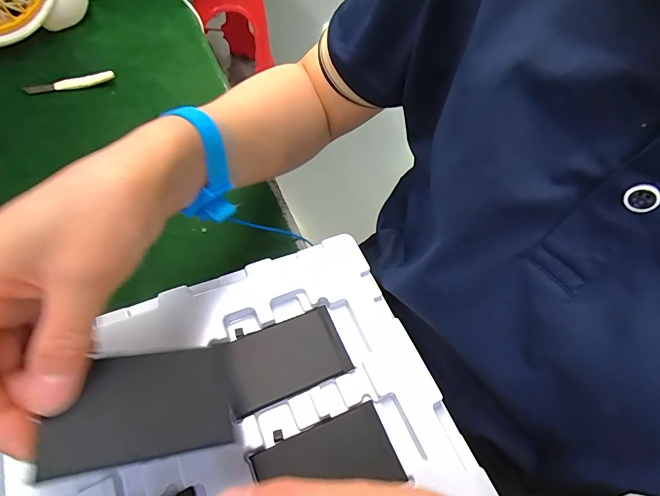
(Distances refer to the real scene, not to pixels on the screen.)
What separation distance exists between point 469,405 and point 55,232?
0.819 feet

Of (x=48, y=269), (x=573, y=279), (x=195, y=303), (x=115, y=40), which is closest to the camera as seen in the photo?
(x=48, y=269)

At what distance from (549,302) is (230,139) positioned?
20.8 cm

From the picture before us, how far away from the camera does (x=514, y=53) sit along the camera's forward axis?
179 millimetres

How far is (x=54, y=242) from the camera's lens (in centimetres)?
16.4

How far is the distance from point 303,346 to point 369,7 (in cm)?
23.4

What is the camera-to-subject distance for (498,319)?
212mm

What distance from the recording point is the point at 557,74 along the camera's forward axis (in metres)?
0.166

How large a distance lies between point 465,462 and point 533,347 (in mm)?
91

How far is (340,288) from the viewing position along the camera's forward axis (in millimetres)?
296

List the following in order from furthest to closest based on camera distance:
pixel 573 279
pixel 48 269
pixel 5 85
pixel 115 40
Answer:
pixel 115 40 → pixel 5 85 → pixel 573 279 → pixel 48 269

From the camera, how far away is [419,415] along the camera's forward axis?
0.833ft

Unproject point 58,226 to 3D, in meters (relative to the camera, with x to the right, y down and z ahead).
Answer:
(-0.111, -0.009, 0.165)

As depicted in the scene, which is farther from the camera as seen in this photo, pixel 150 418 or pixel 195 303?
pixel 195 303

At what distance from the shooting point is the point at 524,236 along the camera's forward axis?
195 mm

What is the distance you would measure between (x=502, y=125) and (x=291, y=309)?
0.607 ft

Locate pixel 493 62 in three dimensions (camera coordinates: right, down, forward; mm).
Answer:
(76, -86, 189)

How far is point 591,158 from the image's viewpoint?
0.548 feet

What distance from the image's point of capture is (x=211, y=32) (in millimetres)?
1569

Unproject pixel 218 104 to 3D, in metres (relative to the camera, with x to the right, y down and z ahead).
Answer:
(-0.077, -0.099, 0.277)

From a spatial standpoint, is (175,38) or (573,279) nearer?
(573,279)

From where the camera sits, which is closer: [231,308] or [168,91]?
[231,308]

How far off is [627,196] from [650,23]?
61 millimetres
